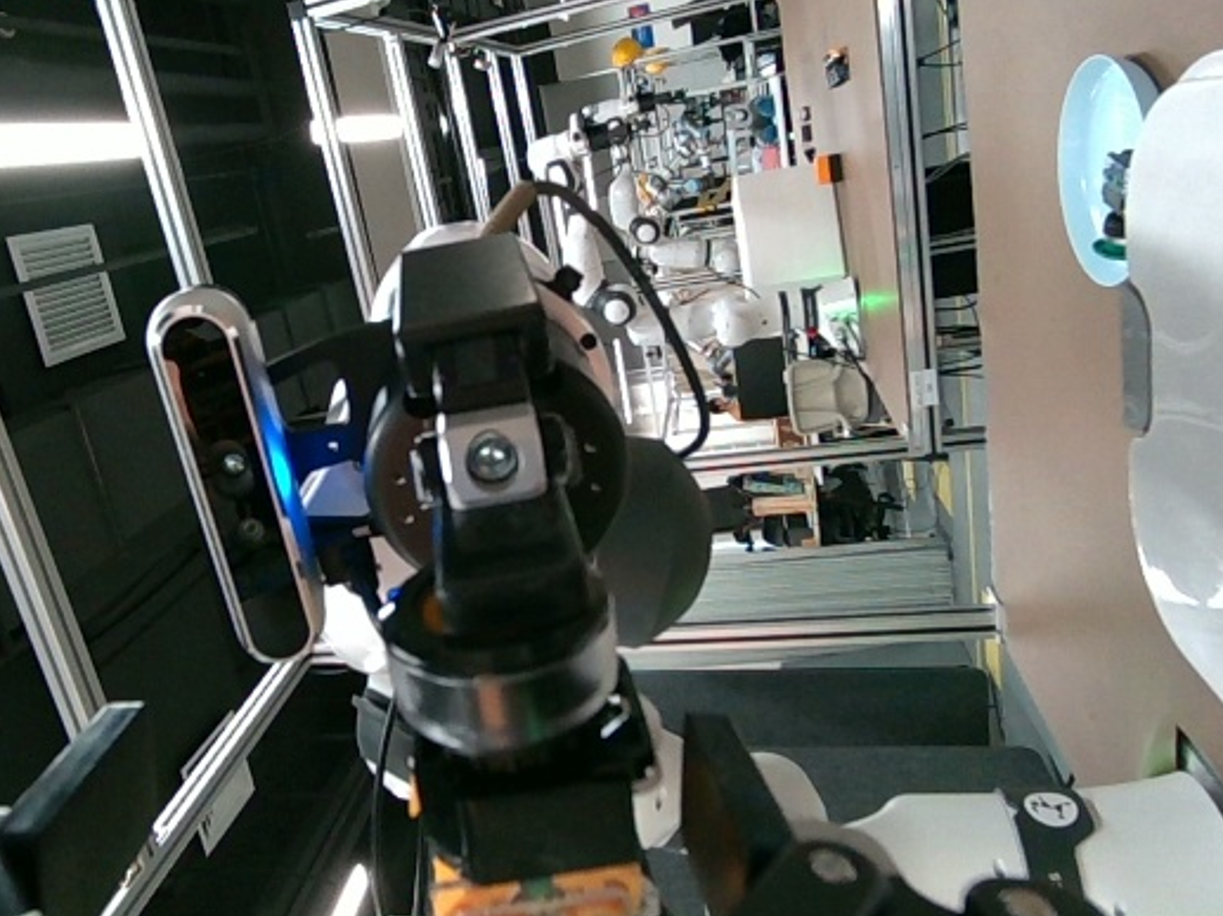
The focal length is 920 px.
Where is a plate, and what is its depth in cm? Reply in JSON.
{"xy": [1108, 98], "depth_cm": 72.2}
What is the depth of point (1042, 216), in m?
0.945
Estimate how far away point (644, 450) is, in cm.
34.9
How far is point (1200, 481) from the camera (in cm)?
33.5
